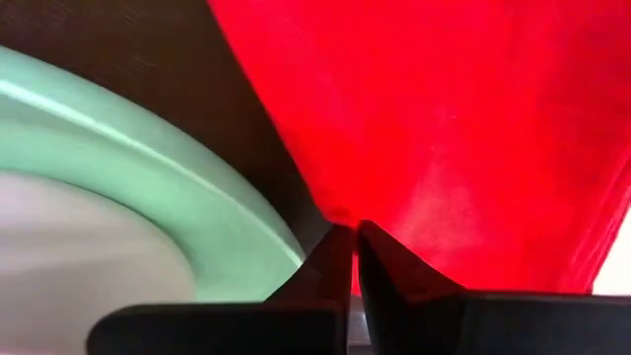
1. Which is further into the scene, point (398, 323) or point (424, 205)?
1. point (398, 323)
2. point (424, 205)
2. point (424, 205)
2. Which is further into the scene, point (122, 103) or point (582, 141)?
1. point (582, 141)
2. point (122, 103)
1. point (582, 141)
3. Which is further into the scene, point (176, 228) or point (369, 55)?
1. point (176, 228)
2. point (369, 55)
1. point (176, 228)
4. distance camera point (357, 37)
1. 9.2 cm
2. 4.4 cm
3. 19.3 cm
1. 9.2 cm
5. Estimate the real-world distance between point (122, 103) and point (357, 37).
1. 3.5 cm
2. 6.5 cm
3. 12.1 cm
2. 6.5 cm
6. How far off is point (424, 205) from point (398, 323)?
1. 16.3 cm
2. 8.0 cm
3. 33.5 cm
2. 8.0 cm
